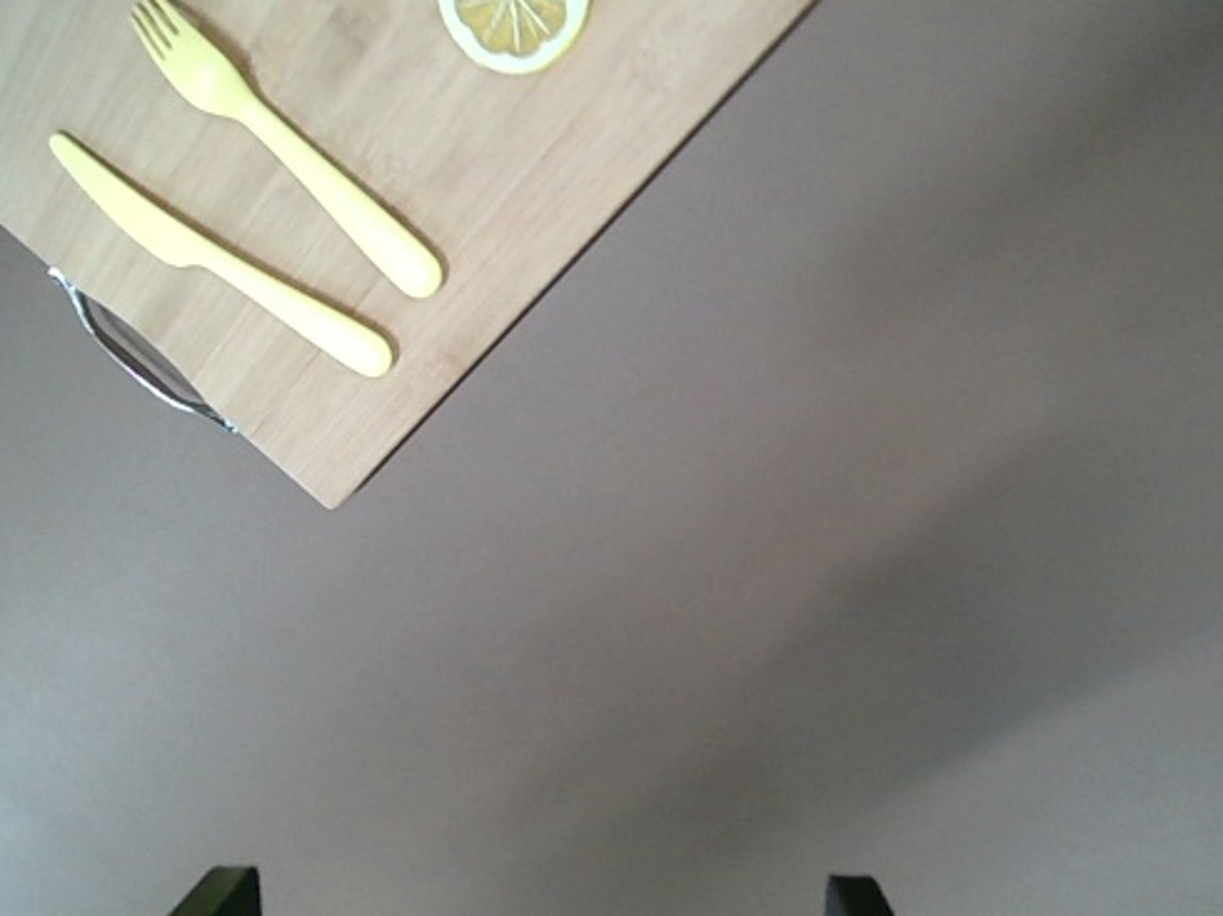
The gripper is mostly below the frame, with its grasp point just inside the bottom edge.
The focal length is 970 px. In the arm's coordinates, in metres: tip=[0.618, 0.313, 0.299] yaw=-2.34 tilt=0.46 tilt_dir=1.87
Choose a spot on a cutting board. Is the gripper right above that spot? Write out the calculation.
Cutting board: at (505, 168)
Where the gripper would land: (737, 345)
Offset right in the picture: about -0.094 m
Offset up in the picture: about 0.074 m
Picture right, in the arm's axes = (cos(yaw), sin(yaw)) = (cos(-2.34), sin(-2.34)) = (-0.696, -0.718)
Picture up, in the arm's axes = (-sin(yaw), cos(yaw)) = (0.718, -0.696)
Move = offset right * picture right + offset up * picture up = -0.094 * (-0.696, -0.718) + 0.074 * (0.718, -0.696) = (0.119, 0.016) m
New position = tip + move = (0.618, 0.313) + (0.119, 0.016) = (0.737, 0.329) m
Length of the move = sqrt(0.119^2 + 0.016^2) = 0.120 m
Lined up (within 0.02 m)? 0.120 >= 0.02, so no
